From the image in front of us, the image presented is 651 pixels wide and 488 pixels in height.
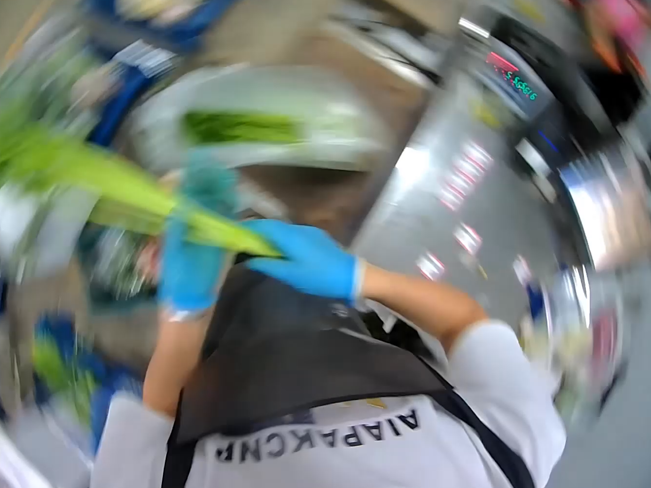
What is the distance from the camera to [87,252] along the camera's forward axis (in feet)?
3.645

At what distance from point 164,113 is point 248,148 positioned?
0.815 ft

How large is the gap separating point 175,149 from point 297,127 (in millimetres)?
292

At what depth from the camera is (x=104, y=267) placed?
3.698 feet

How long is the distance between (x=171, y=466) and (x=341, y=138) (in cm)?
63.1

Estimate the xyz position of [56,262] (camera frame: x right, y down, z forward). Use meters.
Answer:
(-1.448, 0.136, 1.134)

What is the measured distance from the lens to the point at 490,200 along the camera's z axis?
0.713 m

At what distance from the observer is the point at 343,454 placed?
182mm

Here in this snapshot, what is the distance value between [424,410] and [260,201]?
0.874 meters

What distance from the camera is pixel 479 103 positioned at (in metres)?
0.679

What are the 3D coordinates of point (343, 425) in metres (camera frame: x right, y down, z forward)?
(0.019, 0.153, 0.219)

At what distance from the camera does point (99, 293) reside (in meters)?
1.174

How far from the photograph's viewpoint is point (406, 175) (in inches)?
26.31

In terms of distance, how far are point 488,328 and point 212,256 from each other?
0.340 meters

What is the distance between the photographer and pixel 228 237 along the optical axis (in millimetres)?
315

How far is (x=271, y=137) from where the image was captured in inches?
28.60

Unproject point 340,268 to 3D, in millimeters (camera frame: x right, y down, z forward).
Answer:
(16, 26, 319)
